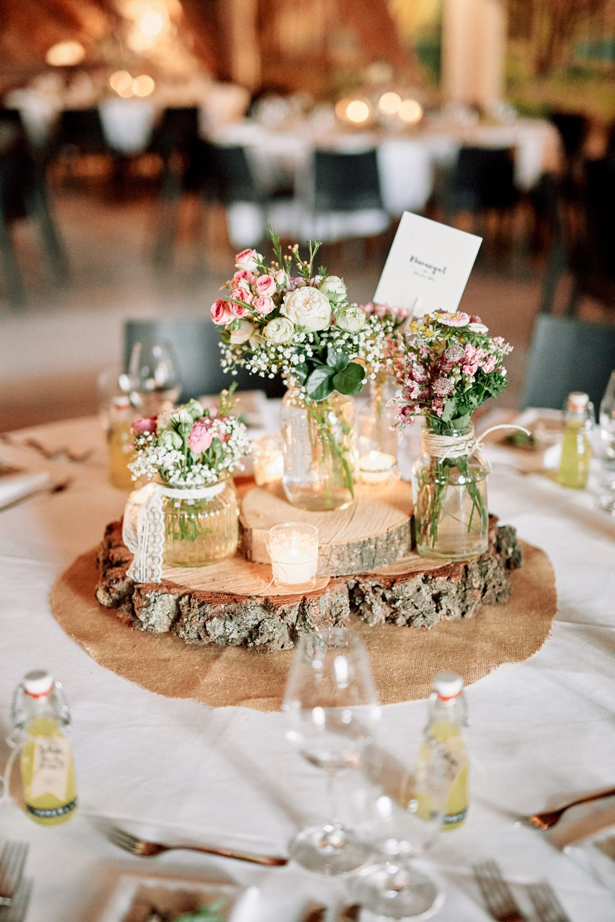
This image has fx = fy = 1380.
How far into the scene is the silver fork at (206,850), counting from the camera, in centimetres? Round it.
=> Its depth is about 111 cm.
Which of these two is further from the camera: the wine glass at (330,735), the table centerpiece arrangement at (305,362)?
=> I'd go with the table centerpiece arrangement.
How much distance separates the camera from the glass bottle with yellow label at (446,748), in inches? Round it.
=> 44 in.
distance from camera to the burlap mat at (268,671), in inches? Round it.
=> 53 in from the camera.
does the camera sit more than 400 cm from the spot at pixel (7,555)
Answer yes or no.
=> no
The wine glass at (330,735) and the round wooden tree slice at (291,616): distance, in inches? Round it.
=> About 13 in apart.
